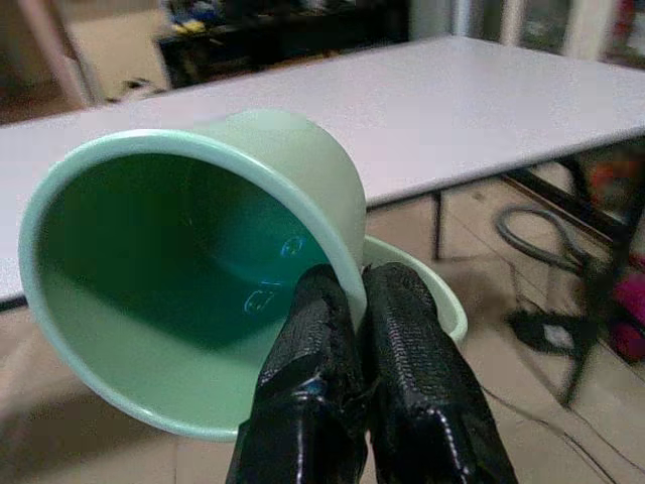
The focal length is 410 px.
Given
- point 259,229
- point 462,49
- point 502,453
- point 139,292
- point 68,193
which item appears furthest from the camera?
point 462,49

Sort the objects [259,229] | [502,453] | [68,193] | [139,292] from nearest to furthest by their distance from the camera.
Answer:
[502,453], [68,193], [139,292], [259,229]

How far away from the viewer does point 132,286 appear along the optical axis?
0.112 m

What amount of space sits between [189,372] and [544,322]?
3.507 feet

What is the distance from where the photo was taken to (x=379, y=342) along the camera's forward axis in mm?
67

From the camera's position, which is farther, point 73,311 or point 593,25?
point 593,25

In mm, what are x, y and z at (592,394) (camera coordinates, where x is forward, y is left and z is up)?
(882, -581, -339)

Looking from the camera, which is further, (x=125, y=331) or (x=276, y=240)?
(x=276, y=240)

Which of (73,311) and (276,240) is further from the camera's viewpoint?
(276,240)

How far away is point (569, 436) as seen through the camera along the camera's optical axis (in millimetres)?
820

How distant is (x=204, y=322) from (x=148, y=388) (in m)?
0.034

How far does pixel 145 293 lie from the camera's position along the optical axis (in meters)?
0.117

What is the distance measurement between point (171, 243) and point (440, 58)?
33.14 inches

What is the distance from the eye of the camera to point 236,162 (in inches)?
2.81

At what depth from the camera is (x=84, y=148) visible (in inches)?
2.84

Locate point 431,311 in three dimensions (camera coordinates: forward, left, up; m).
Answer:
(0.073, -0.019, -0.013)

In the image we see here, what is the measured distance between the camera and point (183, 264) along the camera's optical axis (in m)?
0.139

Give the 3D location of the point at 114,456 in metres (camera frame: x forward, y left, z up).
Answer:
(0.864, 0.448, -0.464)

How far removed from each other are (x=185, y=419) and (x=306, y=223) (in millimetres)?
59

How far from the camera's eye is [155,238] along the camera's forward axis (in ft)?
0.422

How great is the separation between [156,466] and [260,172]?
971 millimetres

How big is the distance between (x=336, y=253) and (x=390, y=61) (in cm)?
87.7

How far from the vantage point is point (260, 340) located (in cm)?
13.6
